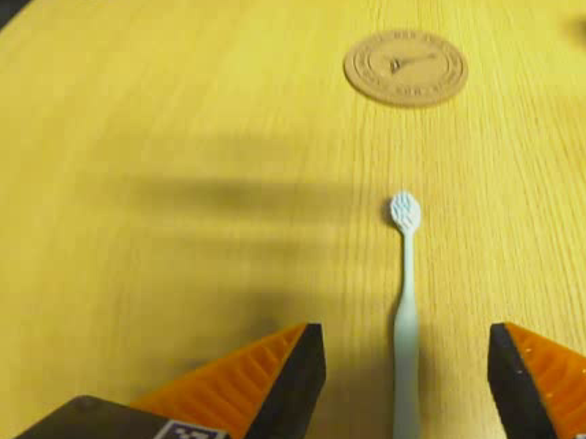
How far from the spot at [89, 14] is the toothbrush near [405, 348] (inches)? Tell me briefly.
Measured point to point, the toothbrush near [405, 348] and the spot at [89, 14] are 16.9 in apart.
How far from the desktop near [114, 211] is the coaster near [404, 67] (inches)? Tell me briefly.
Measured point to point, the coaster near [404, 67] and the desktop near [114, 211] are 8.5 in apart.
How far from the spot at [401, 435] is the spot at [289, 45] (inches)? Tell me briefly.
Measured point to point, the spot at [289, 45] and the spot at [401, 435] are 11.5 in apart.
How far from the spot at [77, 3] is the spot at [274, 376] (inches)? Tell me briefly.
Measured point to point, the spot at [274, 376] and the spot at [77, 3] are 18.3 in apart.
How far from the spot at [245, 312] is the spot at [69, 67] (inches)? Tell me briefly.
Measured point to point, the spot at [69, 67] and the spot at [245, 312] are 10.9 in apart.
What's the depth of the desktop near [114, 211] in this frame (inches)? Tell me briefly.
Along the camera's viewing axis, the desktop near [114, 211] is 9.6 in out.
